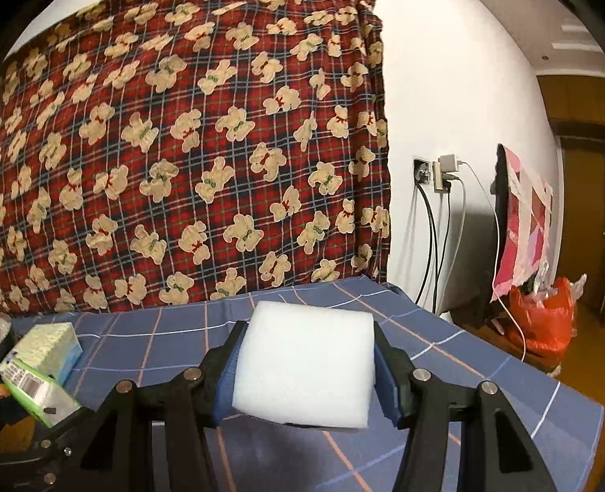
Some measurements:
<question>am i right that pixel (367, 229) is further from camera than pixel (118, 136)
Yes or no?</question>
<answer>yes</answer>
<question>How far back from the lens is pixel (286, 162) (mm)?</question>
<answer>447 mm</answer>
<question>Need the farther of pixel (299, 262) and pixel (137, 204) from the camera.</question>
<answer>pixel (299, 262)</answer>
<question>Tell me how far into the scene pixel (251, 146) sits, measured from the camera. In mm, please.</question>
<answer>426 mm</answer>
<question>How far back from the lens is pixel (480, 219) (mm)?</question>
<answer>729 mm</answer>
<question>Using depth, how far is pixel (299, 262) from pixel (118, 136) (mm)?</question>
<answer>444 mm</answer>
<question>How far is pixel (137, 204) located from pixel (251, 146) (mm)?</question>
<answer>235 mm</answer>
